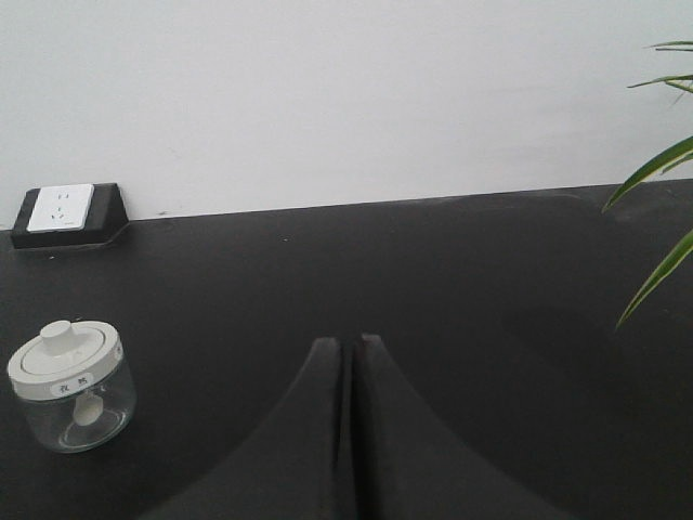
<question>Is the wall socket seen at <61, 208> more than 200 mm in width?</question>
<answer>no</answer>
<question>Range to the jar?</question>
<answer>393 mm</answer>
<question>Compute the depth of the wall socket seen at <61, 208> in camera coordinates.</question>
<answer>840 mm</answer>
